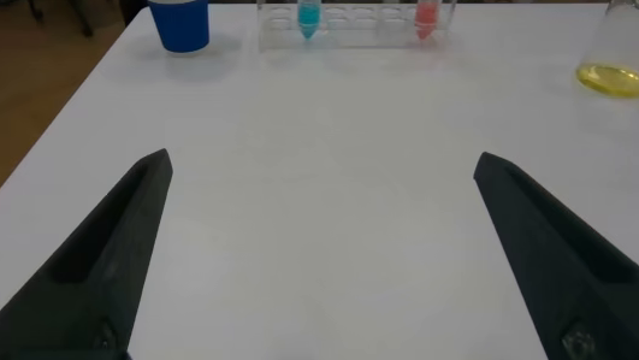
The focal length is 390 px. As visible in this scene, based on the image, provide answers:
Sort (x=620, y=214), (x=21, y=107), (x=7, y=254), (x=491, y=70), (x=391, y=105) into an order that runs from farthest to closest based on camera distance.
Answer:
(x=21, y=107)
(x=491, y=70)
(x=391, y=105)
(x=620, y=214)
(x=7, y=254)

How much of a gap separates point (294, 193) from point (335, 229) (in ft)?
0.159

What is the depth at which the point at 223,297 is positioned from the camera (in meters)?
0.245

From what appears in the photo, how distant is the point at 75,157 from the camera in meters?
0.334

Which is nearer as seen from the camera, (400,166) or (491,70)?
(400,166)

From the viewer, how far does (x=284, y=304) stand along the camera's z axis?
24.5cm

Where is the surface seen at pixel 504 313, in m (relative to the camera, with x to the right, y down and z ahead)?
(0.115, 0.083, 0.249)

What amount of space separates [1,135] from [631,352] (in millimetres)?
1964

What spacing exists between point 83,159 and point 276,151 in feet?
0.566

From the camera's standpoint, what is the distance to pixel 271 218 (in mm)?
295

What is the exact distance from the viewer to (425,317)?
24.4cm

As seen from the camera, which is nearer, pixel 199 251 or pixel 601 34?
pixel 199 251

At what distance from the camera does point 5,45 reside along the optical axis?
2.056 metres

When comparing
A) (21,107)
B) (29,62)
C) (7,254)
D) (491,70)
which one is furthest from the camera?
(29,62)

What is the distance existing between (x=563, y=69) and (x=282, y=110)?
0.350 meters

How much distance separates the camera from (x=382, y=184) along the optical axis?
1.070 ft

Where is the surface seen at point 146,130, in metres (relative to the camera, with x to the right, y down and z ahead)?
(-0.169, -0.048, 0.366)

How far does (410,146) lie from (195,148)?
0.198 m

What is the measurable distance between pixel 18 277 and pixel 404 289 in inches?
10.19

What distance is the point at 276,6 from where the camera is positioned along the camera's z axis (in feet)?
1.722

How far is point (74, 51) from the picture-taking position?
2.028 meters

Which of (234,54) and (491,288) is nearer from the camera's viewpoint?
(491,288)

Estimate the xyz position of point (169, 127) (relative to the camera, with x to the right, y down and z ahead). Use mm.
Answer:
(-148, -52, 371)
